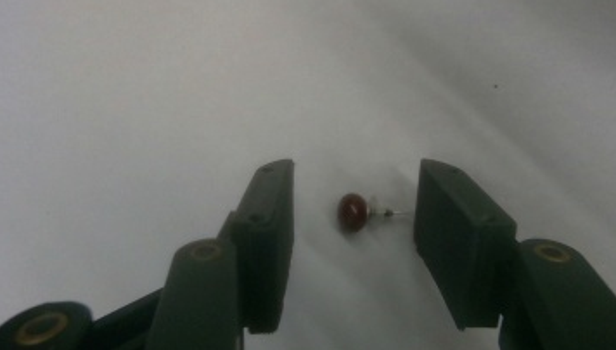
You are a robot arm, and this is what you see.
Question: I want to know how far the spot at pixel x=601, y=99 is from the camera.
Answer: 11.5 centimeters

Question: Say which is nearer to the lens: the metal pin located at x=353, y=212 or the spot at pixel x=275, y=165.
Answer: The spot at pixel x=275, y=165

Question: Does the spot at pixel x=32, y=9 sit beyond the 10 centimeters mark from the camera?
Answer: Yes

Question: Which has more distance from the camera: the spot at pixel x=336, y=250 or the spot at pixel x=518, y=331?
Answer: The spot at pixel x=336, y=250

Question: Say the depth of the spot at pixel x=506, y=129.
Answer: 11.7 centimeters

Question: Tell me the distance between the camera and the spot at pixel x=89, y=222.
Answer: 12.6 centimeters

Question: how far apart the metal pin located at x=353, y=212 and the spot at pixel x=32, y=9
Answer: 14.0 centimeters

